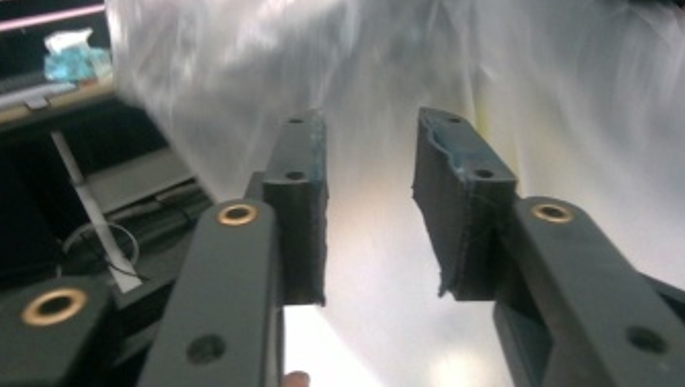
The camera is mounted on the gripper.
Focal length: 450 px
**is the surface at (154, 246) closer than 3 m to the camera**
yes

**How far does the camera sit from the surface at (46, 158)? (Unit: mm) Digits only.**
1448

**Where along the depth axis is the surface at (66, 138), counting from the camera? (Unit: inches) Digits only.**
57.2

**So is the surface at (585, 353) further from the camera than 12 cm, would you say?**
no

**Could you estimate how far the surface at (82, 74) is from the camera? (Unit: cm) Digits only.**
114.1

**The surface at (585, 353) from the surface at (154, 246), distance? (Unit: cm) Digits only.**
188.4

